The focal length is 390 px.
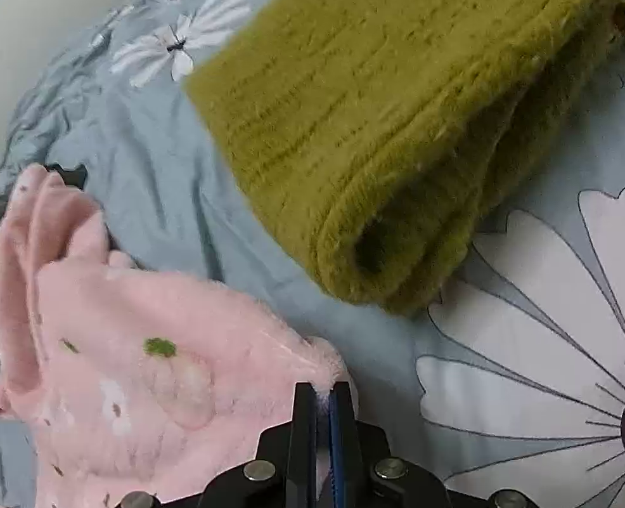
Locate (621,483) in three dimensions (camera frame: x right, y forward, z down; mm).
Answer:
(120, 94, 84)

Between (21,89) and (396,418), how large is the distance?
69.43 inches

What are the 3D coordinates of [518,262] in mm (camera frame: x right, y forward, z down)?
(90, 153, 2)

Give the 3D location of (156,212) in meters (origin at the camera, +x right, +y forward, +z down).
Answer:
(-0.130, 0.307, -0.036)

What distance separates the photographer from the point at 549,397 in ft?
0.413

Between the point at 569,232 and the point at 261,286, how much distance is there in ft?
0.577

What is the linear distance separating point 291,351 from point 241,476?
0.068m

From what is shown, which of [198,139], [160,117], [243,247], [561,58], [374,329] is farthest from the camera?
[160,117]

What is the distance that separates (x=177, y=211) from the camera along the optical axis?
11.69 inches

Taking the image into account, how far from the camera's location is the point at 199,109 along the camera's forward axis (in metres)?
0.206

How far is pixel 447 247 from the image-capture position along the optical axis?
140 mm

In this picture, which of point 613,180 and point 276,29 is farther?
point 276,29

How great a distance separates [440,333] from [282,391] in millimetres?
75

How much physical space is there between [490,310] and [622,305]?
0.195 ft

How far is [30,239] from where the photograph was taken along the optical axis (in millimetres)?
303

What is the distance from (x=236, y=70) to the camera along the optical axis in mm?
199

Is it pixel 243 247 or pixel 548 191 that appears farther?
pixel 243 247

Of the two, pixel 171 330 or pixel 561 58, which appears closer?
pixel 561 58

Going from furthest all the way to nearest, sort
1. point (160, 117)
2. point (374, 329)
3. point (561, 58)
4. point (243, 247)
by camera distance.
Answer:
1. point (160, 117)
2. point (243, 247)
3. point (374, 329)
4. point (561, 58)

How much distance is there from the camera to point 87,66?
2.271ft

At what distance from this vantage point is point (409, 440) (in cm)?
15.3

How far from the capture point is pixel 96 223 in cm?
33.6

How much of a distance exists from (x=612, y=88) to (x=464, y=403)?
6.93 inches
